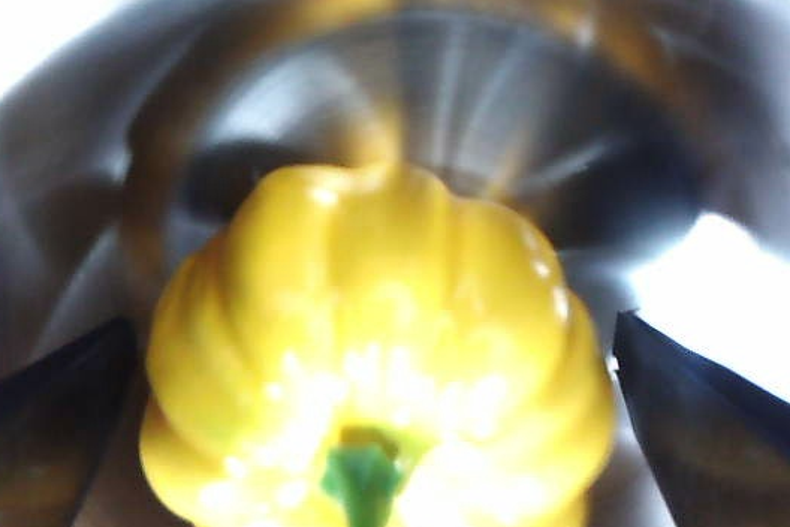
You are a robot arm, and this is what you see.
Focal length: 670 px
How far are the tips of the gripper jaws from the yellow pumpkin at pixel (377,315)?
That's about 39 mm.
